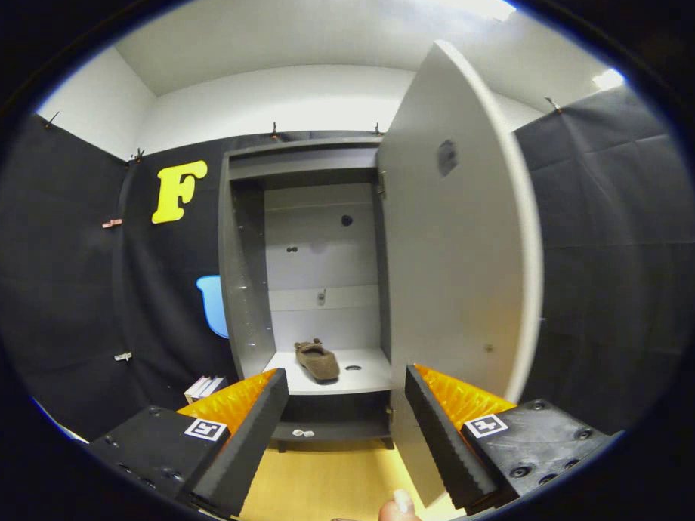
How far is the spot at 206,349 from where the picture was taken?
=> It's roughly 79 cm from the lens.
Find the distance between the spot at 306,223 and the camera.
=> 74 cm or so.
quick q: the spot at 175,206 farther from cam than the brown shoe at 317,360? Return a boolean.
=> True
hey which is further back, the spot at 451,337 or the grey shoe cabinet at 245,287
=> It would be the grey shoe cabinet at 245,287.
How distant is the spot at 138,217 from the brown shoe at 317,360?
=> Looks like 100 cm.
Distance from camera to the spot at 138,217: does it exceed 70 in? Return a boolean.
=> False
